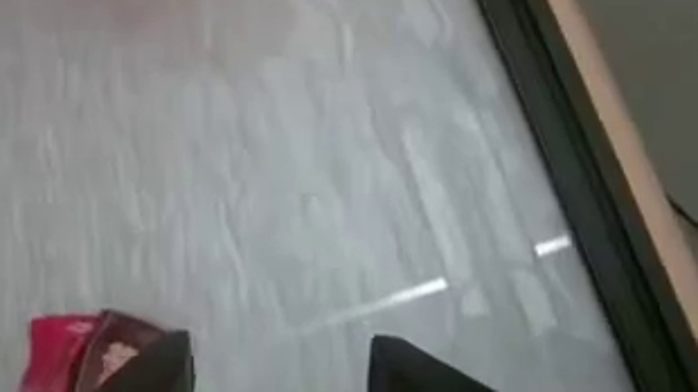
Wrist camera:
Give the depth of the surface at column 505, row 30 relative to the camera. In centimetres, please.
30.3 cm
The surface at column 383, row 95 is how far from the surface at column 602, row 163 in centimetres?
8.7 cm
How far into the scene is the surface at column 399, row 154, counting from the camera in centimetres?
30.7 cm
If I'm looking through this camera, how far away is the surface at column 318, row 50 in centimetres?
32.3 cm
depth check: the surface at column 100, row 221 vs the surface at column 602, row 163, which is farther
The surface at column 100, row 221
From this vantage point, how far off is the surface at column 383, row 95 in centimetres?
31.4 cm
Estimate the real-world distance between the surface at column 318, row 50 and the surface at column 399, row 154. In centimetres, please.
5.9 cm
